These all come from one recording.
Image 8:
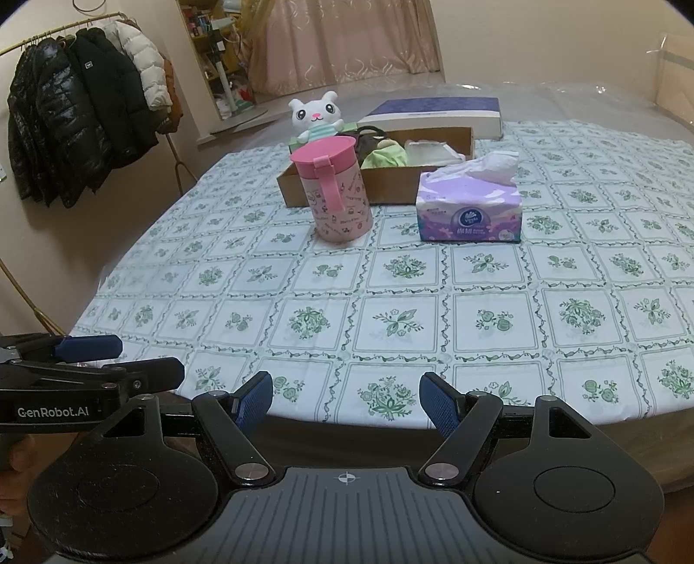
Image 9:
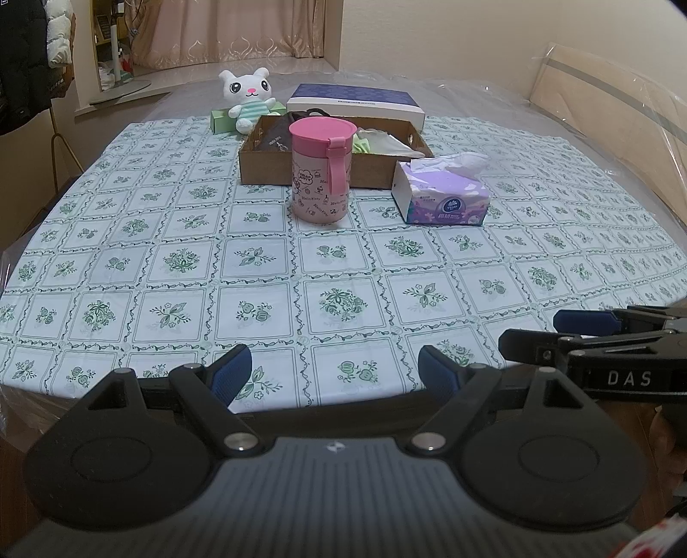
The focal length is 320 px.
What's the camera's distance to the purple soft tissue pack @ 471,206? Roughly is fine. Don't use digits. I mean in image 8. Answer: three hundred sixty-one millimetres
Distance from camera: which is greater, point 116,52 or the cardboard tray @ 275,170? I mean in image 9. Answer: point 116,52
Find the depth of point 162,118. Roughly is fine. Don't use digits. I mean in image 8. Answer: one thousand sixty-six millimetres
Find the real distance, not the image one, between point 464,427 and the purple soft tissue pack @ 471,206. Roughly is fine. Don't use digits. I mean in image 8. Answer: three hundred forty millimetres
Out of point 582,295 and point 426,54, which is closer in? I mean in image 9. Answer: point 582,295
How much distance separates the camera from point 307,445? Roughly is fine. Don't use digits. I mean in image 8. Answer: two hundred ninety-three millimetres
